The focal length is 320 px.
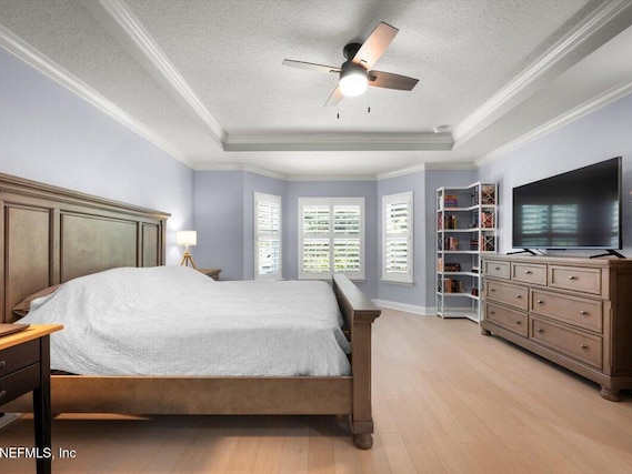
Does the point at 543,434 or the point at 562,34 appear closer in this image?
the point at 543,434

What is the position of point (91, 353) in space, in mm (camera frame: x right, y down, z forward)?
(-1192, 619, 1672)

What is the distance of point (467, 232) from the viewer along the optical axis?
16.0ft

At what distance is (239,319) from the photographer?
1.79 meters

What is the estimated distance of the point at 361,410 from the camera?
5.54 feet

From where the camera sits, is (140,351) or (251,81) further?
(251,81)

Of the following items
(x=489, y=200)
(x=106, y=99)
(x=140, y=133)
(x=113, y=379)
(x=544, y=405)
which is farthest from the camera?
(x=489, y=200)

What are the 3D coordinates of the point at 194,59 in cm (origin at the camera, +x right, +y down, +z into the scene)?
(-94, -138, 246)

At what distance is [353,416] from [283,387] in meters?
0.40

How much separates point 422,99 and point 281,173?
2.87m

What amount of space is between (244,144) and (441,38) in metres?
2.68

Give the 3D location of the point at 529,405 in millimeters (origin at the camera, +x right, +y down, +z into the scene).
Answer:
(1424, 1129, 2175)

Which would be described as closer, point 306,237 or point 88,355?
point 88,355

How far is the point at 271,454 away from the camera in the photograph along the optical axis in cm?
166

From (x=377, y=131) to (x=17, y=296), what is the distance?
3.76 m

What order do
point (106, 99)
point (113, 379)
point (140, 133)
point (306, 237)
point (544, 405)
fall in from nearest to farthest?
point (113, 379), point (544, 405), point (106, 99), point (140, 133), point (306, 237)

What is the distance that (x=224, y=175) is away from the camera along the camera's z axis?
4902mm

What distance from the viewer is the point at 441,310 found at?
4755 mm

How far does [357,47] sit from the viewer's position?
230cm

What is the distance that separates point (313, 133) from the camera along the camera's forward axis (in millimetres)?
4110

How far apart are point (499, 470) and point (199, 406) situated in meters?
1.52

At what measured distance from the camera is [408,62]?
102 inches

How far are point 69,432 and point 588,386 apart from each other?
3.55m
